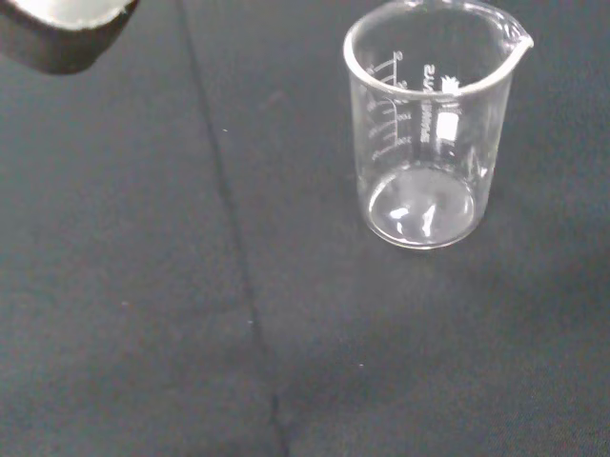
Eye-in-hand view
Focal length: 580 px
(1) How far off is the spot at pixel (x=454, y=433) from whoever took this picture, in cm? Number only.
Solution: 24.0
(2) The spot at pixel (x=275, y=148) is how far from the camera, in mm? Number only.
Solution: 356
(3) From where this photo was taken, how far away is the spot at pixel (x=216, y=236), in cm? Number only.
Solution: 31.6
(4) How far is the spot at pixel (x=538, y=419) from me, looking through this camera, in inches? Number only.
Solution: 9.5
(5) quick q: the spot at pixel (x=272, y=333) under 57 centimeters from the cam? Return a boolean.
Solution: True
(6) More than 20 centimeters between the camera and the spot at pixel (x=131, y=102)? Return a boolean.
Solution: True
